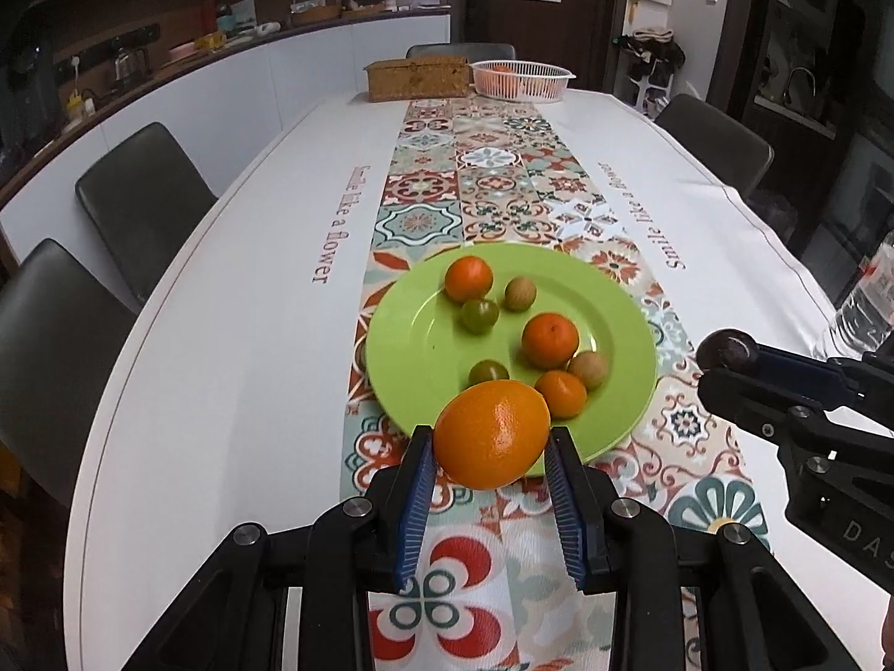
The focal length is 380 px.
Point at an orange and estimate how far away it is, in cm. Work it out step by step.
Pixel: (489, 434)
Endpoints: (452, 478), (530, 387)
Size in pixels = sqrt((530 - 452)**2 + (478 - 387)**2) = 120 px
Actual size ~ 3.6 cm
Distance = focal length * actual size / size in pixels = 380 * 3.6 / 120 = 11.4 cm
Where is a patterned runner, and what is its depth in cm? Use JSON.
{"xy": [493, 639], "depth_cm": 16.6}
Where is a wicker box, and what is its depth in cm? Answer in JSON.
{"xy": [421, 77], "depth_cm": 76.7}
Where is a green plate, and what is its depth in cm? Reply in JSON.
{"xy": [421, 356], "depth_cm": 28.2}
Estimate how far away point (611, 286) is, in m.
0.326
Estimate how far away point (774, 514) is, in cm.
20.8
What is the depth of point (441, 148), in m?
0.569
